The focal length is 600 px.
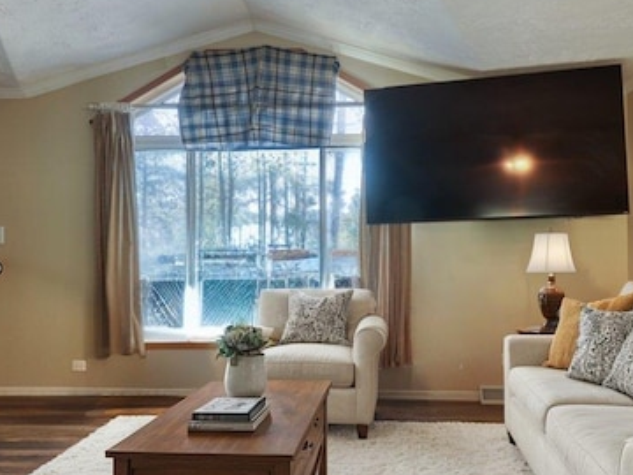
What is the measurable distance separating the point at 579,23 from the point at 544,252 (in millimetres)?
1418

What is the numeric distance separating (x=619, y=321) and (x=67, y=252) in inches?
150

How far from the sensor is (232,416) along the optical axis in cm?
211

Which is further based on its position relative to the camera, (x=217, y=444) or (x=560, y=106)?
(x=560, y=106)

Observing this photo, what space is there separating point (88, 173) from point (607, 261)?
12.8 feet

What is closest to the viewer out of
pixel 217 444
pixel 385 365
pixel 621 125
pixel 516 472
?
pixel 217 444

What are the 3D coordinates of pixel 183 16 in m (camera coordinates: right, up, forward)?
(-0.96, 1.59, 4.33)

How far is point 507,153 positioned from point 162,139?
2.59 m

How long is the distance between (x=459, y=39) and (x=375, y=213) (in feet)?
4.06

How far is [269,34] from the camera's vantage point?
472cm

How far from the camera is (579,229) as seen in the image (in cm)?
430

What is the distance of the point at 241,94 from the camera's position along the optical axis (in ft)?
15.1

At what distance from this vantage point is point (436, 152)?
4.01 metres

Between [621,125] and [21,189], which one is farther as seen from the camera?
[21,189]

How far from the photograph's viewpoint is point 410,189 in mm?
4068

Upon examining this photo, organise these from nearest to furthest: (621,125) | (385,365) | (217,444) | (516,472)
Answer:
(217,444), (516,472), (621,125), (385,365)

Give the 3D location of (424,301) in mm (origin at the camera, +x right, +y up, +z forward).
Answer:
(797, -472, 4428)

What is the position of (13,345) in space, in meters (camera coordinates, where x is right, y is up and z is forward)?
(-2.33, -0.83, 4.63)

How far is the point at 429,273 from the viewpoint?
14.5 ft

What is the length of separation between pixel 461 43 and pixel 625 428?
248 cm

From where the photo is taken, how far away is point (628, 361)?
2.54m

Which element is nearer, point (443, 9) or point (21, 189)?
point (443, 9)

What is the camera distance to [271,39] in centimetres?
473
